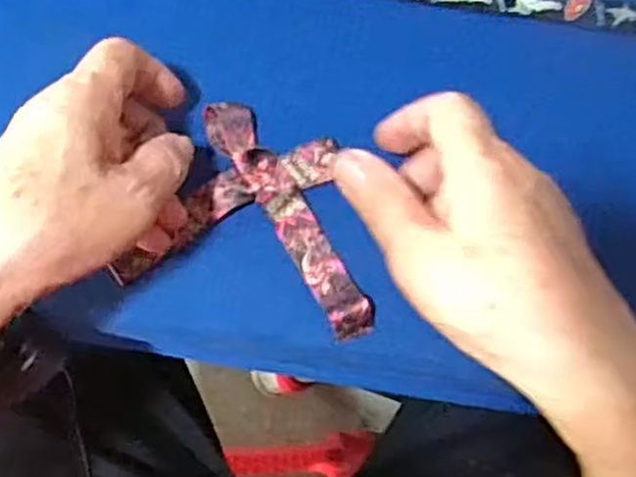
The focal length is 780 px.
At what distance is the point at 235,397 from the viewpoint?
3.484 feet

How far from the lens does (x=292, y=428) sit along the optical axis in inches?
41.61

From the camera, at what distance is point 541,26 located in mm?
436

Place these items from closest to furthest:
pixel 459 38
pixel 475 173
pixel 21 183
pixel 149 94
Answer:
1. pixel 21 183
2. pixel 475 173
3. pixel 149 94
4. pixel 459 38

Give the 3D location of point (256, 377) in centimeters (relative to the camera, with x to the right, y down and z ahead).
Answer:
(-8.4, 18.7, 105.1)

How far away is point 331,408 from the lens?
3.604 ft

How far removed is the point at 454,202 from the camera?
1.067 feet

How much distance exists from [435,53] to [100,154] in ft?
0.68

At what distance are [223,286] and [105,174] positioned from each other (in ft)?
0.33

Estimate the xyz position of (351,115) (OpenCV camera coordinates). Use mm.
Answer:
(18, -67, 425)

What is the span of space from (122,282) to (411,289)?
14.5 cm

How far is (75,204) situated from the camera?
0.29m

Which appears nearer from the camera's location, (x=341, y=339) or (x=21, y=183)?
(x=21, y=183)

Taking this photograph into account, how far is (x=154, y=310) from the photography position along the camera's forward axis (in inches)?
14.91

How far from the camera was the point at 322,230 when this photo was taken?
1.295 ft

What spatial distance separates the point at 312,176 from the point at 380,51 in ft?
0.28

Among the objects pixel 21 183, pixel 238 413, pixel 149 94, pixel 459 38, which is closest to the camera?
pixel 21 183

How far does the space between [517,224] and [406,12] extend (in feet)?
0.56

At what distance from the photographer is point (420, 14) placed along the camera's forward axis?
430 millimetres

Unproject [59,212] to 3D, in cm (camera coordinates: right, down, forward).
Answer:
(-9.7, -1.0, 28.5)

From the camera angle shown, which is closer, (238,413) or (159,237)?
(159,237)

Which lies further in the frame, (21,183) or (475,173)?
(475,173)
